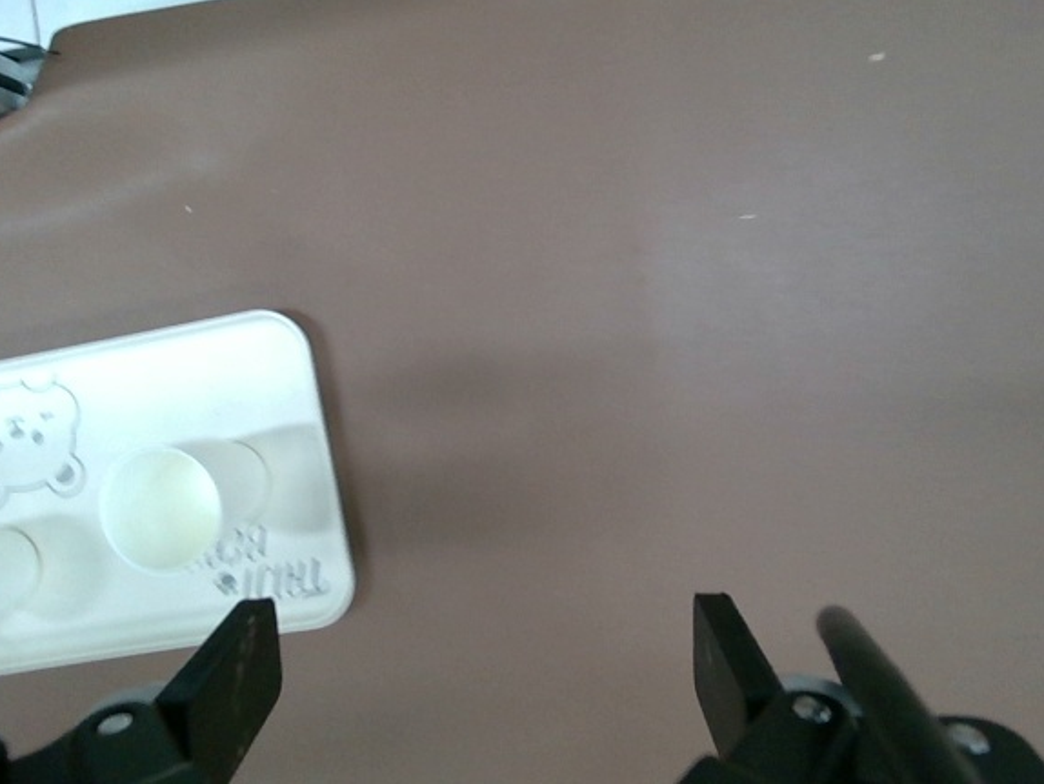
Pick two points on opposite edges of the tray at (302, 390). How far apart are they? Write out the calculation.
Real size ≈ 22.4 cm
Edges: (110, 341), (156, 650)
Size in pixels = √((156 − 110)² + (650 − 341)²) = 312 px
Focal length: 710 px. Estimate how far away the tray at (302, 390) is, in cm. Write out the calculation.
Depth = focal length × real size / size in pixels = 710 × 22.4 / 312 = 51.0 cm
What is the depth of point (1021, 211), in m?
0.431
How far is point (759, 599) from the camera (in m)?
0.456
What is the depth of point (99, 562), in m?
0.503
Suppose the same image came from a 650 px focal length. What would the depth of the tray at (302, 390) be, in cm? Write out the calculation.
Depth = focal length × real size / size in pixels = 650 × 22.4 / 312 = 46.7 cm
